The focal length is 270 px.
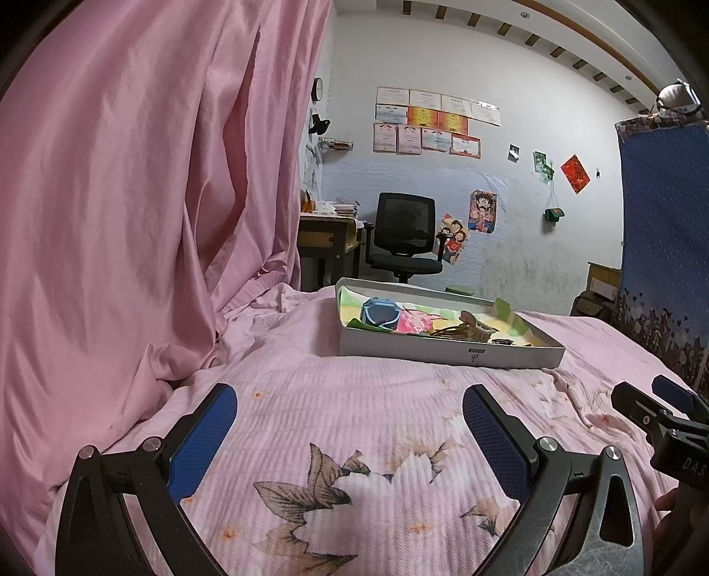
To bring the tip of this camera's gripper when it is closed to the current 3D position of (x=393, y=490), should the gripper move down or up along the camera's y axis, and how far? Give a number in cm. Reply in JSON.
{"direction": "down", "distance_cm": 6.5}

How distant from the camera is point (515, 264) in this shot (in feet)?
7.00

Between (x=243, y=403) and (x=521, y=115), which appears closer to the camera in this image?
(x=243, y=403)

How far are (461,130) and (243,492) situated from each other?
8.656 feet

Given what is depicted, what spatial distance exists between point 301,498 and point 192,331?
14.00 inches

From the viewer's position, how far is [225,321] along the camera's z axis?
0.59 metres

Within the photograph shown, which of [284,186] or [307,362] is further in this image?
[284,186]

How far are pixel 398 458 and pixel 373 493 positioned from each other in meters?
0.03

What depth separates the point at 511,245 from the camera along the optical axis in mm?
2093

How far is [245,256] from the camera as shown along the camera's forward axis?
2.647ft

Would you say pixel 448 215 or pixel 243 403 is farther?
pixel 448 215

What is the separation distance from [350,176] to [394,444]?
228.7 centimetres

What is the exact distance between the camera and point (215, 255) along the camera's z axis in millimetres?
547

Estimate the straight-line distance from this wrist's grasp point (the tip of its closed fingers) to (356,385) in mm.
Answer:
97

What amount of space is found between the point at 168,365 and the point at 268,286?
22.62 inches

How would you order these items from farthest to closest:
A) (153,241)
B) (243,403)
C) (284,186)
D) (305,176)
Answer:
(305,176) > (284,186) > (153,241) > (243,403)

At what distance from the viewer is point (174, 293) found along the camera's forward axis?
15.18 inches

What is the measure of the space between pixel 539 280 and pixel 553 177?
104.6 cm

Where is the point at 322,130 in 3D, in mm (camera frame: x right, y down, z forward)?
(-193, -1231, 1584)

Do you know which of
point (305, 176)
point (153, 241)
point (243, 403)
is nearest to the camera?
point (243, 403)

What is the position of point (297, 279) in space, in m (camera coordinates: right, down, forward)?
(-0.229, -0.128, 1.157)

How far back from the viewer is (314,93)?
1.47 meters

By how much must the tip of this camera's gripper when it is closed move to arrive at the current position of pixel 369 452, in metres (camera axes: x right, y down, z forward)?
(0.012, 0.053, 0.021)

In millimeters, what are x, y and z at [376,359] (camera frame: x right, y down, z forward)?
(28, 54, 289)

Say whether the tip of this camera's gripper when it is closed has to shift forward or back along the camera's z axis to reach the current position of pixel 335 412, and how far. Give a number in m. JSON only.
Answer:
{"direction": "forward", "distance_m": 0.054}

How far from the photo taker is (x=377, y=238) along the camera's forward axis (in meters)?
2.00

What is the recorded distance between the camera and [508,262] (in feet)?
7.02
